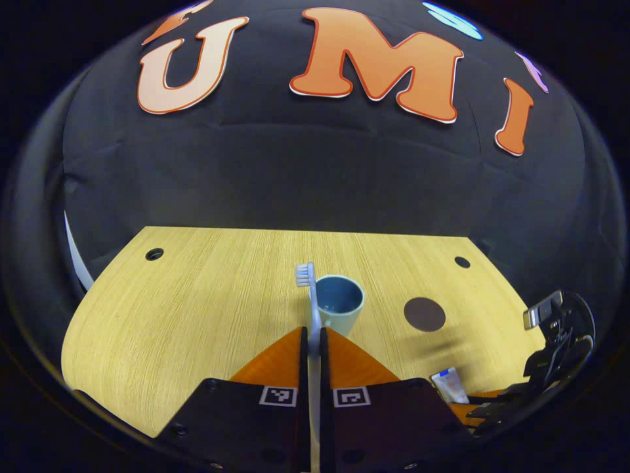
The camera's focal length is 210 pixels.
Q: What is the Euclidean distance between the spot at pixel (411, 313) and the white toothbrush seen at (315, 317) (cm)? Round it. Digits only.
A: 31
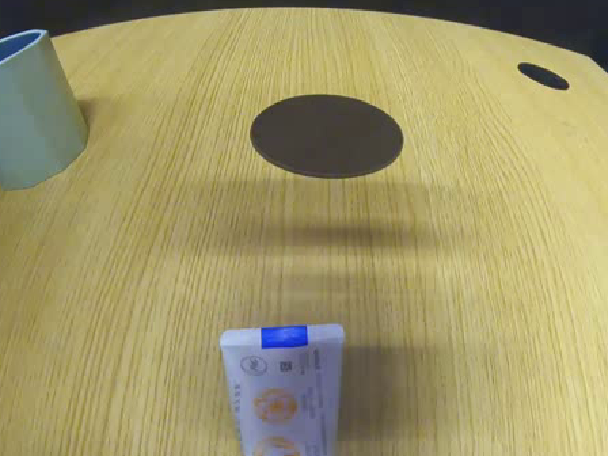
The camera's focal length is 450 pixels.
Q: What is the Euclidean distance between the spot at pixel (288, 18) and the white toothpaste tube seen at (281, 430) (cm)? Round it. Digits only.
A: 48
